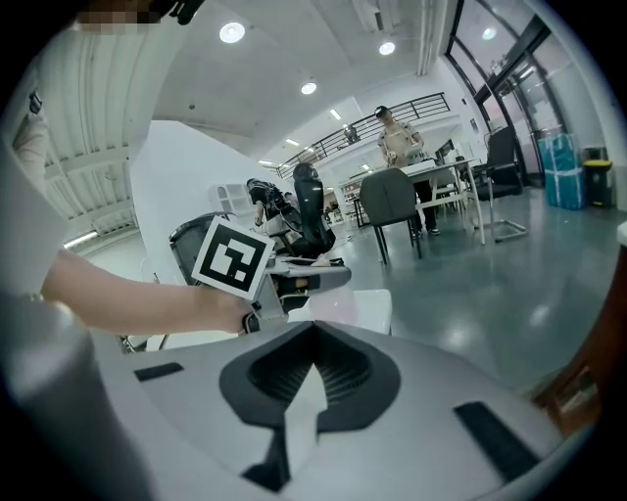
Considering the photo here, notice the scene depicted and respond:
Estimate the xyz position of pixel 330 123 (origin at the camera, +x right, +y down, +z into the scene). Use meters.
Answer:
(0.764, -5.300, 5.205)

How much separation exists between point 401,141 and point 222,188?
111.89 inches

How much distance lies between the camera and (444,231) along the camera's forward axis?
4.654ft

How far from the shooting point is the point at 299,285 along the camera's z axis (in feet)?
0.55

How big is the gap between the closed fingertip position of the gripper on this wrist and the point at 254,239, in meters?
0.08

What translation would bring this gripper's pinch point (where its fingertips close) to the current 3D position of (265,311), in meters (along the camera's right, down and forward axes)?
(-0.043, 0.014, 0.036)

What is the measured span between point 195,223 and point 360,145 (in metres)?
5.43

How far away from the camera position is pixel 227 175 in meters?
2.58

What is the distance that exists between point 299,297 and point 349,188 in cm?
608.4

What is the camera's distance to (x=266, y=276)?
5.50 inches

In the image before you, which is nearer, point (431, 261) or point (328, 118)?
point (431, 261)

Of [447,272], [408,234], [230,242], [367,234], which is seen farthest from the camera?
[367,234]

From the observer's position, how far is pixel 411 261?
3.788ft

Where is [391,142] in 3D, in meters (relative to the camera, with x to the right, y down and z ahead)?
(0.863, -1.154, 1.305)

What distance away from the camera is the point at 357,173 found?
221.70 inches

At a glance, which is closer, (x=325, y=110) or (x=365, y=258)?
(x=365, y=258)

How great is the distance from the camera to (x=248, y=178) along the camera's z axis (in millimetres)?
3012

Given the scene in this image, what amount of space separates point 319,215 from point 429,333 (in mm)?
1167

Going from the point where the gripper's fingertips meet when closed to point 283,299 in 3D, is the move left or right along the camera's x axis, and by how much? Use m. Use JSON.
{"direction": "left", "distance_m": 0.037}

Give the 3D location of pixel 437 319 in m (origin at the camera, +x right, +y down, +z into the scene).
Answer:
(0.615, 0.358, 0.555)

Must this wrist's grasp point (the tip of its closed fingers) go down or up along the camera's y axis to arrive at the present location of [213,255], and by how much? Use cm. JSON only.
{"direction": "up", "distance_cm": 4.5}

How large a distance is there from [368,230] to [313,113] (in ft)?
18.05

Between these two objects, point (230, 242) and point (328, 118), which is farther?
point (328, 118)

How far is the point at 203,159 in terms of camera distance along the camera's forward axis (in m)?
2.17

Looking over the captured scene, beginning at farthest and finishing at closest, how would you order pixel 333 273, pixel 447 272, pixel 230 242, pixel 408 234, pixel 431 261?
pixel 408 234, pixel 431 261, pixel 447 272, pixel 333 273, pixel 230 242

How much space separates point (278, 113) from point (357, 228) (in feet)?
18.04

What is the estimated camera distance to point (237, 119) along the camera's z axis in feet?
13.99
